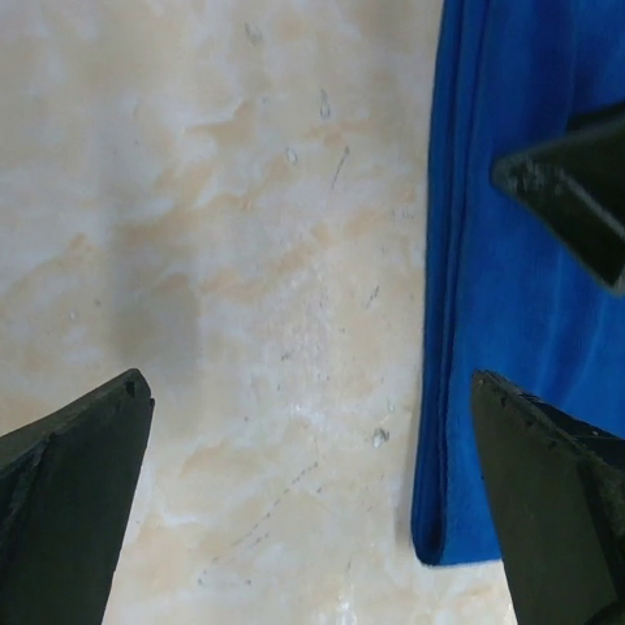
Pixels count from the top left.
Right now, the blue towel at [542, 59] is 20.6 centimetres from the gripper tips.
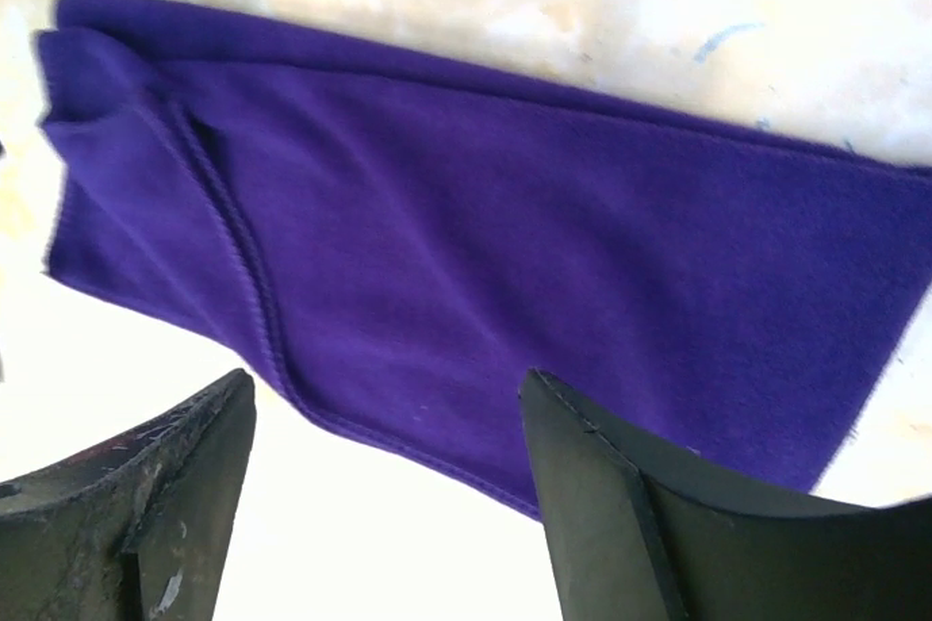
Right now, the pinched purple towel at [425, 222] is 8.4 centimetres from the gripper tips.
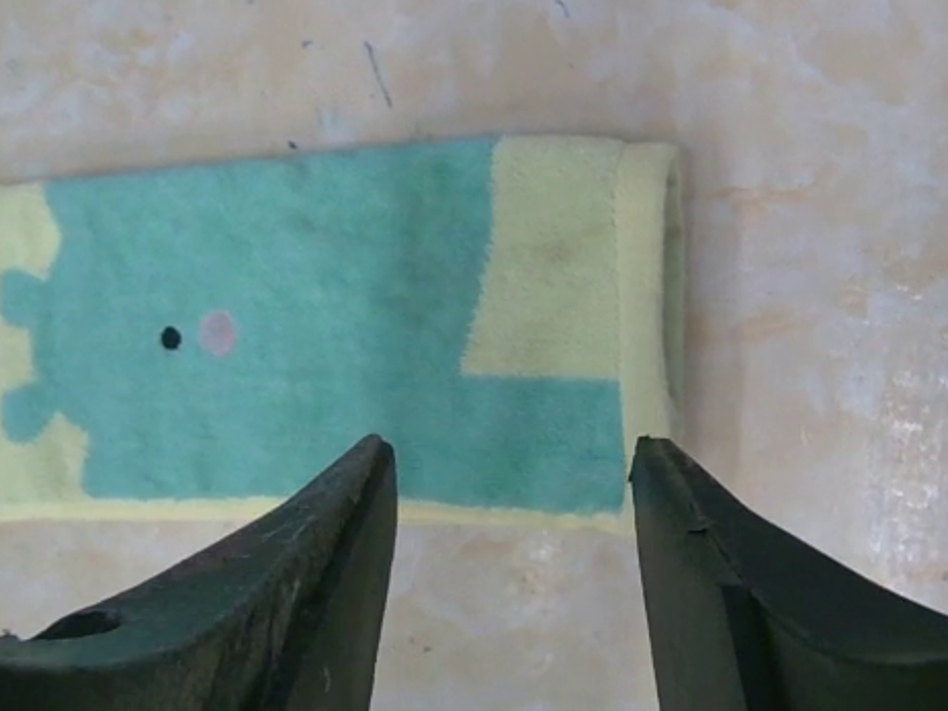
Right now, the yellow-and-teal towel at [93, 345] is 23.8 centimetres from the gripper tips.
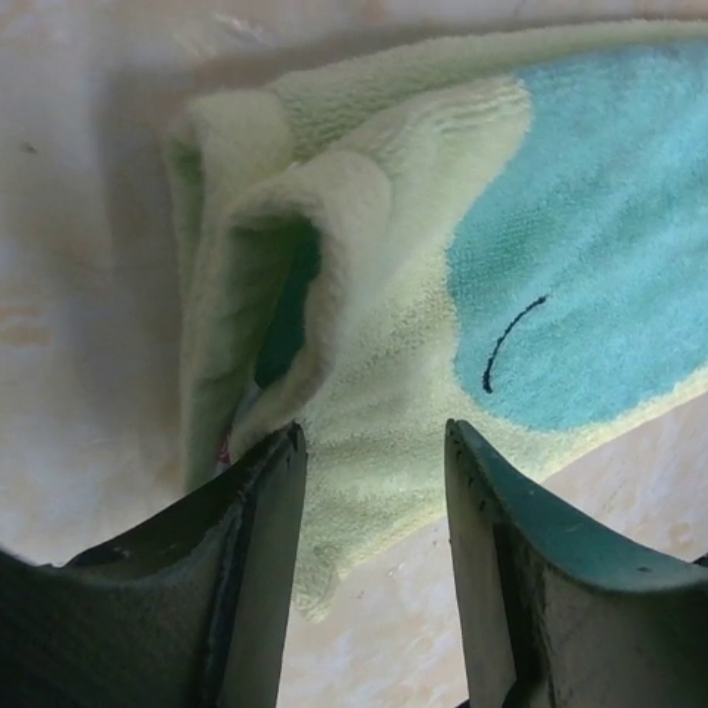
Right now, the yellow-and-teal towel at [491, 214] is 5.8 centimetres from the gripper tips.
